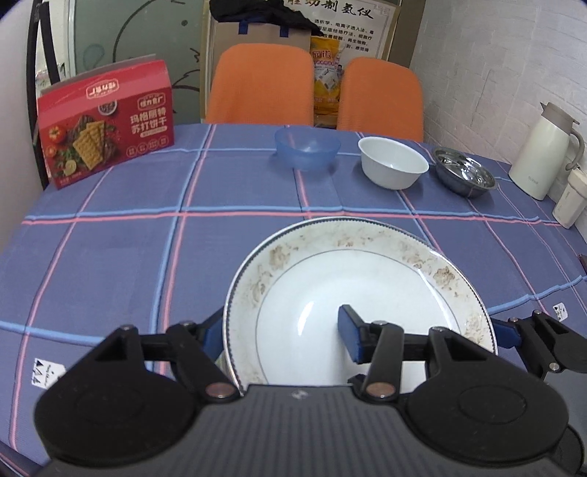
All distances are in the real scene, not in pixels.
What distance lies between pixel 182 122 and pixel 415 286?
150.3 cm

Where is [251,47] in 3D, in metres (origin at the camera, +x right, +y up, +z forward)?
(-0.170, 0.649, 0.727)

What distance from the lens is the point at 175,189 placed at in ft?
1.049

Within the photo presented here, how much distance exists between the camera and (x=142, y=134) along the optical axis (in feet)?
1.154

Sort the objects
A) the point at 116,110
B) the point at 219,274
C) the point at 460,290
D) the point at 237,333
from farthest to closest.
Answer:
the point at 116,110 > the point at 219,274 > the point at 460,290 > the point at 237,333

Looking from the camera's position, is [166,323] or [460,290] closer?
[460,290]

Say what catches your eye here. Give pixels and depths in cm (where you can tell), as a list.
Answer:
- white bowl [393,161]
- red box [106,122]: 29.5 cm
- big plate [367,286]: 18.1 cm
- soft checked cloth [128,256]: 23.4 cm
- metal bowl [464,172]
- blue bowl [307,147]

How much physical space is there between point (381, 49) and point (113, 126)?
1345 millimetres

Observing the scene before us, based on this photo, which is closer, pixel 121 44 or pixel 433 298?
pixel 433 298

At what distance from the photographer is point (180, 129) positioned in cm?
45.2

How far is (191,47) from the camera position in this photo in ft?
3.316

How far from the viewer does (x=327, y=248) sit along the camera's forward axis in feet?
0.606

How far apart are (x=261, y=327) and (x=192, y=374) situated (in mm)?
79

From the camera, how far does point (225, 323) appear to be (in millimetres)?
115

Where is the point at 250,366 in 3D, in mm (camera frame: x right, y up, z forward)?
(-25, -58, 119)

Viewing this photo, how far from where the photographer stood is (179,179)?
1.096ft

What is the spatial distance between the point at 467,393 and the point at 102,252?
1.018 feet

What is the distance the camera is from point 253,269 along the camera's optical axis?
149 mm
